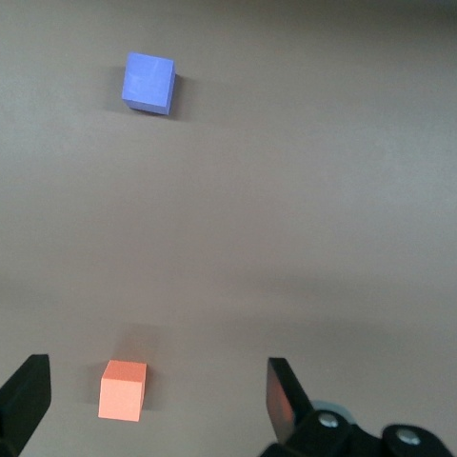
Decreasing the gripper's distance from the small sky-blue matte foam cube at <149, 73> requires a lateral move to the left.
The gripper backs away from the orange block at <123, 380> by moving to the right.
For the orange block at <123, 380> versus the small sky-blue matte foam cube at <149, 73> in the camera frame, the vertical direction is down.
